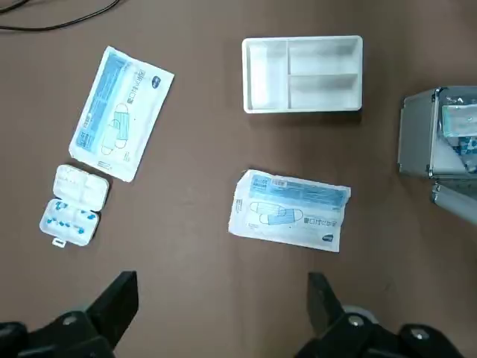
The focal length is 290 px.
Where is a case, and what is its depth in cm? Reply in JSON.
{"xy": [425, 156], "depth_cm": 51.8}
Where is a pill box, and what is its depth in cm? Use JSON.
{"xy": [70, 219], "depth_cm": 61.8}
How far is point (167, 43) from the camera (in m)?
0.592
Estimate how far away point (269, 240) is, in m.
0.635
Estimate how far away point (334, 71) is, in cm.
59.7
